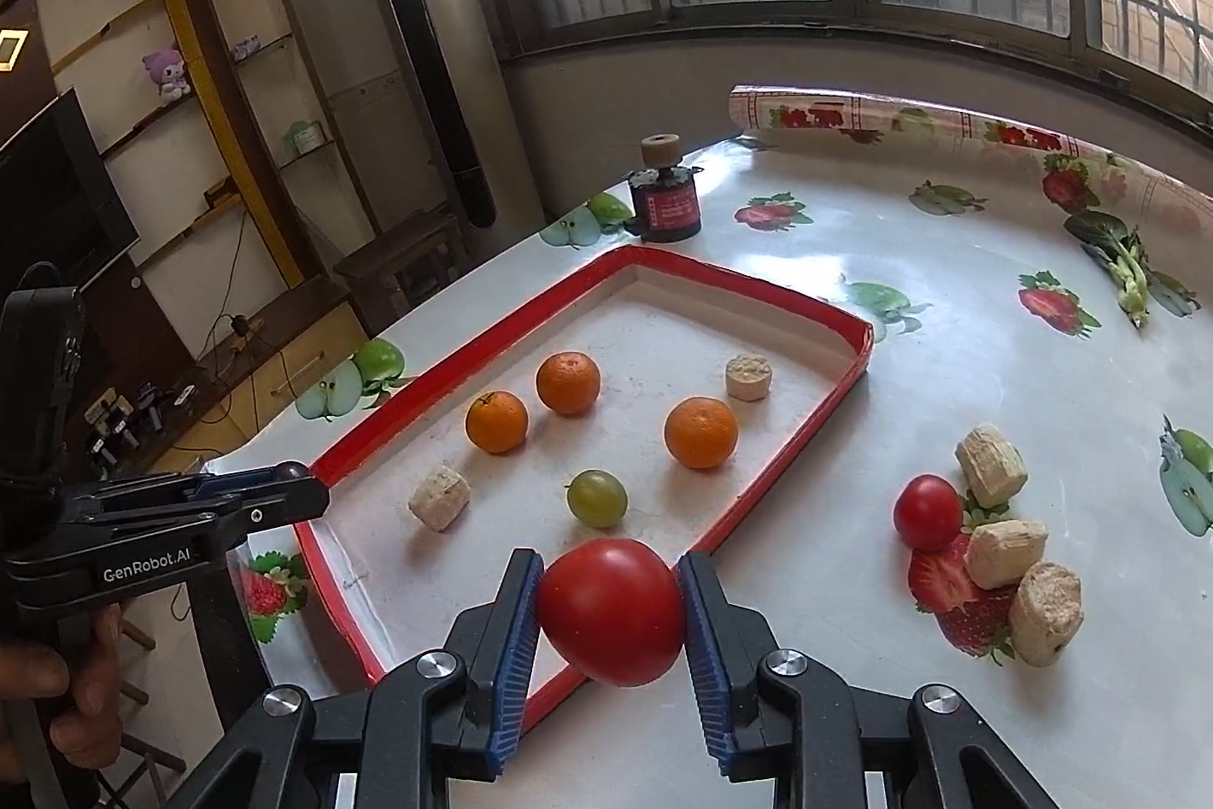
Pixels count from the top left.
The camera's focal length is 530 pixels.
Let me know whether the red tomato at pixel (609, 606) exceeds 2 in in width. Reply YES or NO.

NO

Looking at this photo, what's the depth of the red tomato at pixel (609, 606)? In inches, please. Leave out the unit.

3.8

